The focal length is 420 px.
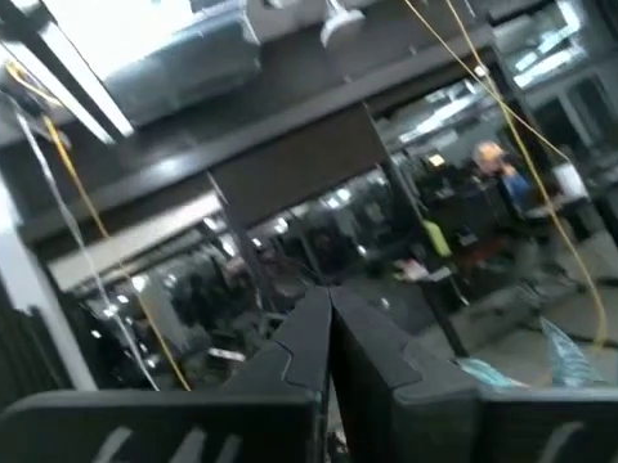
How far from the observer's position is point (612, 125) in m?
3.918

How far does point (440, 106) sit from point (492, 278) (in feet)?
5.229

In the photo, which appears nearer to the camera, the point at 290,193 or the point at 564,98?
the point at 290,193

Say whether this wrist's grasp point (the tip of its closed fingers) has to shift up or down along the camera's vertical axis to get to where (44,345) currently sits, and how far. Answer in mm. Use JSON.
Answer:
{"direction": "down", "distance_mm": 876}

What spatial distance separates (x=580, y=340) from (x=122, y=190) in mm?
3446

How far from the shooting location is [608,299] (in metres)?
2.949

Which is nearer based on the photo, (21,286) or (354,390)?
(354,390)

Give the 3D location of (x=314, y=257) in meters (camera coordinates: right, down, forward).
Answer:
(0.046, 0.230, 3.652)

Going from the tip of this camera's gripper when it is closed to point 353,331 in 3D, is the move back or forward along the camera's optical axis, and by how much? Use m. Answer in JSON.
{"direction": "back", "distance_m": 0.030}

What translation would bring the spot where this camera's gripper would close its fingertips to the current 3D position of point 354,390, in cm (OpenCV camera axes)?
(0.2, 1.1, -3.1)

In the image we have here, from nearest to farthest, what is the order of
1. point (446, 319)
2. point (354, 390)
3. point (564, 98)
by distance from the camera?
point (354, 390) → point (446, 319) → point (564, 98)

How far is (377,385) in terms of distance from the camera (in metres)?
0.065

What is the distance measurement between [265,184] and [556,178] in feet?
6.958

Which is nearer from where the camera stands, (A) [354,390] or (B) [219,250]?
(A) [354,390]

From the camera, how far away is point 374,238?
12.144ft

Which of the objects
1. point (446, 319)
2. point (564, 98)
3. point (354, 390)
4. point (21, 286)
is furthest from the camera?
point (564, 98)

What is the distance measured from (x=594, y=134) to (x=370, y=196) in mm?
2153

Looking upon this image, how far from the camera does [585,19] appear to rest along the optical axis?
393.3 cm

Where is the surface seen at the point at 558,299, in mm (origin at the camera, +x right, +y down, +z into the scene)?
(1951, 531, 3327)

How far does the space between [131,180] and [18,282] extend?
1235mm

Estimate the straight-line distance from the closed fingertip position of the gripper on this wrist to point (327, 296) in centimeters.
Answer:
1.2

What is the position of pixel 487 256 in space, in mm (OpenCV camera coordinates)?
(1026, 145, 2442)

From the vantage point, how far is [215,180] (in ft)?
11.420

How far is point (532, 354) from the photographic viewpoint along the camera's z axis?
2.679m

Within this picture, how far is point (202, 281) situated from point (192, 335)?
48.3 cm

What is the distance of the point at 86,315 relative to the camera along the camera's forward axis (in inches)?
139.72

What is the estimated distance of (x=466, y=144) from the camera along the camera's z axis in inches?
141.82
